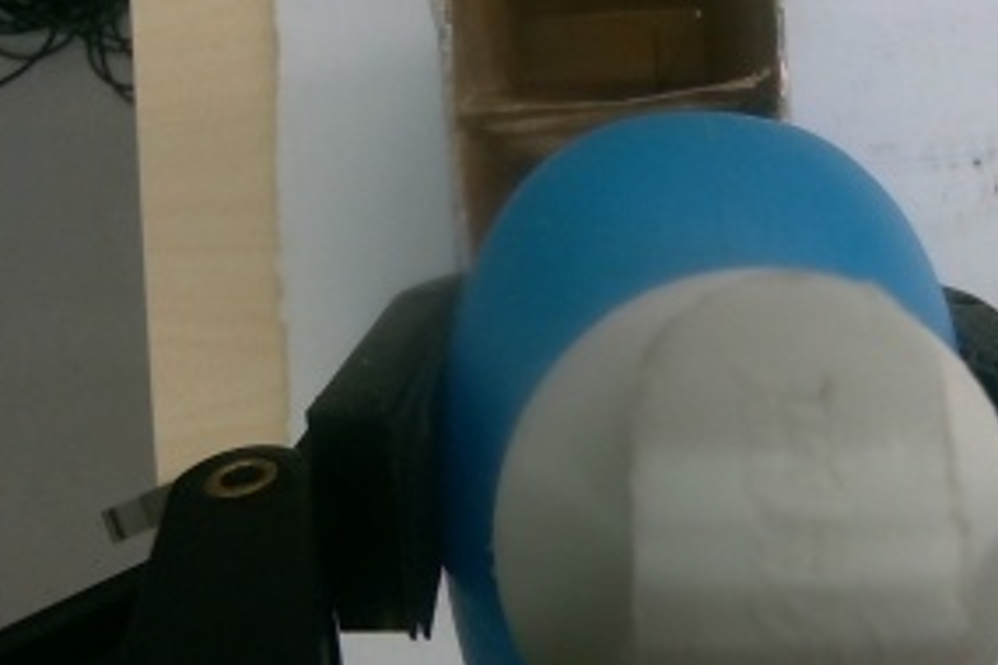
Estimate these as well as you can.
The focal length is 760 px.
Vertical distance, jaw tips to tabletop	30 cm
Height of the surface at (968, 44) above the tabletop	0 cm
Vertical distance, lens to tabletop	41 cm
